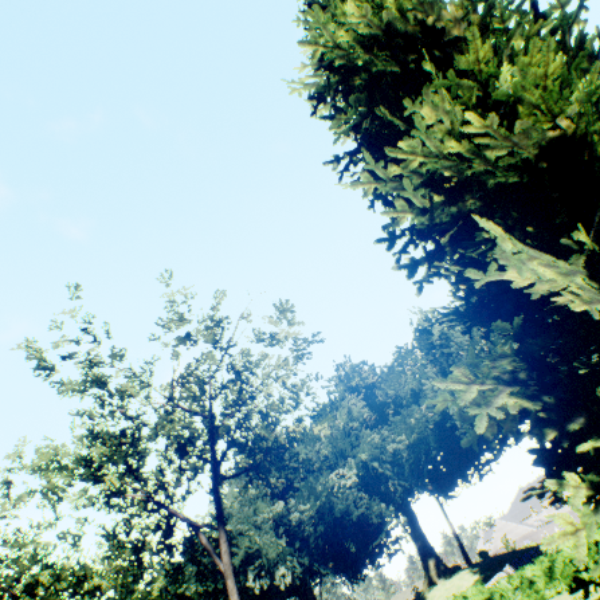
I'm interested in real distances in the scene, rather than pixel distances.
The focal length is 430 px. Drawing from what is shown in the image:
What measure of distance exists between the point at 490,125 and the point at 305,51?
12.1 metres

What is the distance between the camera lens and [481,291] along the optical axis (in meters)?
9.67

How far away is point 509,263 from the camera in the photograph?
20.9ft

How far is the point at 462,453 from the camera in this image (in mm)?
48065

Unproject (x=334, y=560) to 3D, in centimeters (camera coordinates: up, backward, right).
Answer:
(-2556, -3951, 339)

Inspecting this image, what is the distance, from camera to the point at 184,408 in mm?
23973

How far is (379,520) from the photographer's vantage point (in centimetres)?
3952

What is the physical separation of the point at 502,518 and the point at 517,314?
78.3 meters

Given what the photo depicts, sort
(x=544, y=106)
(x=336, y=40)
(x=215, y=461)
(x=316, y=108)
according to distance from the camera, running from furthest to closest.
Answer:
(x=215, y=461), (x=316, y=108), (x=336, y=40), (x=544, y=106)

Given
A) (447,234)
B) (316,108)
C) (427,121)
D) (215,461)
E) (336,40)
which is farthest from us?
(215,461)

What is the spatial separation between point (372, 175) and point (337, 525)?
4126 cm

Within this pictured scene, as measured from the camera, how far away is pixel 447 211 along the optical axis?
9.16 m

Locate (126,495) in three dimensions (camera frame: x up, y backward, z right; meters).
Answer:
(-12.53, -27.50, -10.85)

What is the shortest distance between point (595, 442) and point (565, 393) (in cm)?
126

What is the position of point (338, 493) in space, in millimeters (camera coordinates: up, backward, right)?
(-18832, -39763, 3785)

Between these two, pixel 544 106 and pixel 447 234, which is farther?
pixel 447 234

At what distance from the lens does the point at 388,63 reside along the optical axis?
11.2 metres

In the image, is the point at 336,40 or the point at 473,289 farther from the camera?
the point at 336,40

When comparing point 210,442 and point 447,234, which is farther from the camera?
point 210,442

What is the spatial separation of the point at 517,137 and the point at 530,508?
8150 centimetres

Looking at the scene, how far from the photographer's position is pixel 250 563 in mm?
38155

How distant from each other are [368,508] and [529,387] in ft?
128

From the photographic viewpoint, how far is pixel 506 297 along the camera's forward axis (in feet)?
28.6
